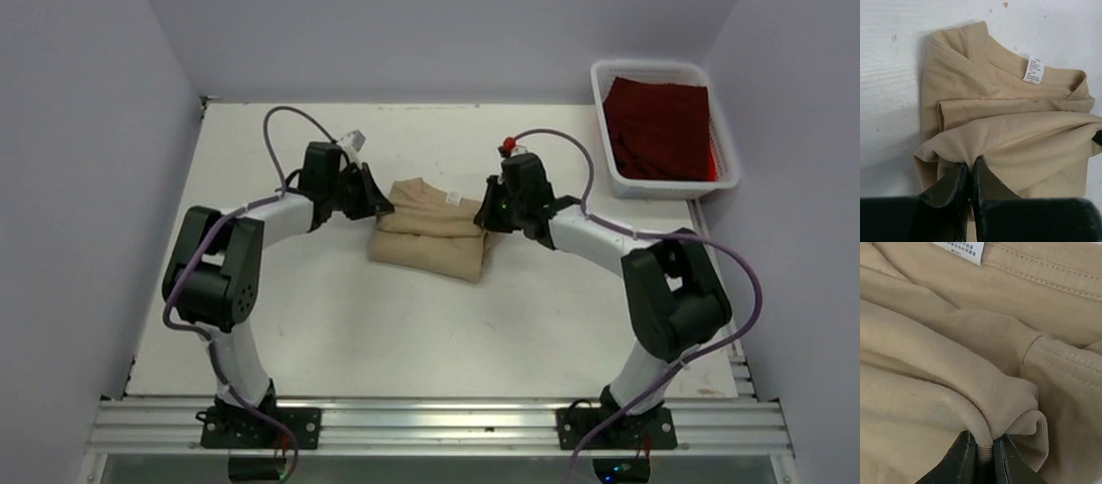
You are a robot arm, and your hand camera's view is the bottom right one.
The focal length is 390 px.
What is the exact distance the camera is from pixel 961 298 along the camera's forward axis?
0.206 meters

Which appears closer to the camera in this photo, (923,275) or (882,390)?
(882,390)

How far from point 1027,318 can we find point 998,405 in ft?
0.206

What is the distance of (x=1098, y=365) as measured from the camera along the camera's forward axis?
0.162 m

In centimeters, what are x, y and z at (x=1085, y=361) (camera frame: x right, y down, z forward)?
(4.4, 0.0, 16.5)

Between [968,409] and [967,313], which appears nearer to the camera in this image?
[968,409]

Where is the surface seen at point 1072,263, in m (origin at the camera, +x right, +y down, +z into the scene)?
(0.042, -0.045, 0.183)

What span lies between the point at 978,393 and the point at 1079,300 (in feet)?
0.231

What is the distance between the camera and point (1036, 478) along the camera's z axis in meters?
0.096

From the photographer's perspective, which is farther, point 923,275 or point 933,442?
point 923,275

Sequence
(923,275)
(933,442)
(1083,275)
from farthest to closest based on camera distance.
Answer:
(923,275) > (1083,275) > (933,442)

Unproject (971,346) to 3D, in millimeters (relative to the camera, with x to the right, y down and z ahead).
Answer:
(-5, -8, 195)

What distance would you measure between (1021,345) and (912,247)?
0.084 metres

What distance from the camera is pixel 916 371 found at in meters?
0.163

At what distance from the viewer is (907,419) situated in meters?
0.158

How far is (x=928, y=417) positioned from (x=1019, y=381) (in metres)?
0.038

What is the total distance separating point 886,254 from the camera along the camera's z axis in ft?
0.737

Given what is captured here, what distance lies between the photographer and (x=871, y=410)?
0.164 m

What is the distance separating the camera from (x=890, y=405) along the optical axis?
158 millimetres

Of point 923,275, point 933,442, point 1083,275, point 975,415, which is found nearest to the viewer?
point 975,415

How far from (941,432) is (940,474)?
2.21 inches

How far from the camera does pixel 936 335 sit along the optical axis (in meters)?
0.167

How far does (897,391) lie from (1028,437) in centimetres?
5.6
